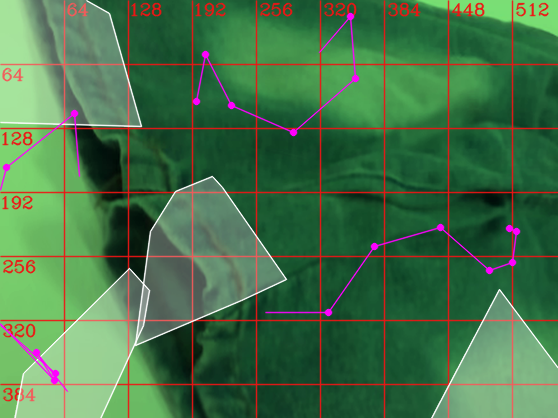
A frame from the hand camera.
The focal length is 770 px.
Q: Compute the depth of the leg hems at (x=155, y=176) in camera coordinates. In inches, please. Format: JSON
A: {"value_in": 10.3}
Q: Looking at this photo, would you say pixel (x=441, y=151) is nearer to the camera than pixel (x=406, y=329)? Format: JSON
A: {"value": false}
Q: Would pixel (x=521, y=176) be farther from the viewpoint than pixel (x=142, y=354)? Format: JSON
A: {"value": true}
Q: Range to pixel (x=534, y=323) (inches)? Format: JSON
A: {"value_in": 14.0}
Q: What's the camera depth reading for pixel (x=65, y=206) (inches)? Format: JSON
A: {"value_in": 10.1}
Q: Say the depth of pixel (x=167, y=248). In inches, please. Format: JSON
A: {"value_in": 10.1}
